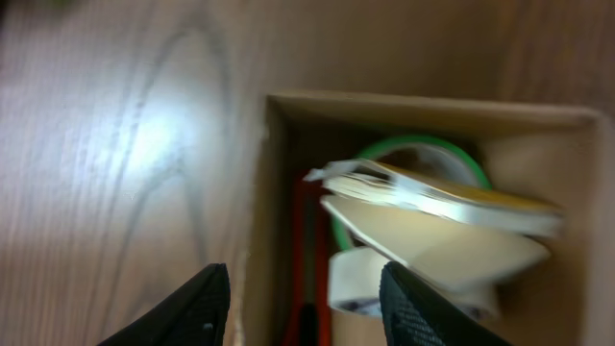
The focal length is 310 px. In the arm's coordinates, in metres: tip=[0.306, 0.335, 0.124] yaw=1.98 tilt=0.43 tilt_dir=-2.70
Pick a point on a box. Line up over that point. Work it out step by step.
Box: pixel (541, 145)
Spot straight below the gripper: (307, 221)
Offset right in the picture ~ 0.116 m
Offset up in the picture ~ 0.049 m
Picture right, in the arm's axes = (cos(yaw), sin(yaw)) = (cos(1.98), sin(1.98)) = (-0.398, 0.917)
Picture up, in the arm's axes = (-sin(yaw), cos(yaw)) = (-0.917, -0.398)
Move = offset right * picture right + offset up * picture up = 0.116 * (-0.398, 0.917) + 0.049 * (-0.917, -0.398) = (-0.091, 0.087) m
Goal = tip + move = (0.306, 0.335) + (-0.091, 0.087) = (0.215, 0.422) m
Length of the move = sqrt((-0.091)**2 + 0.087**2) = 0.126 m
Already lined up (within 0.02 m)? 0.126 >= 0.02, so no
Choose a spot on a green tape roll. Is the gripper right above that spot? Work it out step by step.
Green tape roll: pixel (391, 144)
Spot straight below the gripper: (307, 221)
Offset right in the picture ~ 0.047 m
Offset up in the picture ~ 0.050 m
Picture right, in the arm's axes = (cos(yaw), sin(yaw)) = (cos(1.98), sin(1.98)) = (-0.398, 0.917)
Picture up, in the arm's axes = (-sin(yaw), cos(yaw)) = (-0.917, -0.398)
Move = offset right * picture right + offset up * picture up = 0.047 * (-0.398, 0.917) + 0.050 * (-0.917, -0.398) = (-0.065, 0.023) m
Goal = tip + move = (0.306, 0.335) + (-0.065, 0.023) = (0.241, 0.358) m
Length of the move = sqrt((-0.065)**2 + 0.023**2) = 0.069 m
Lined up (within 0.02 m)? 0.069 >= 0.02, so no
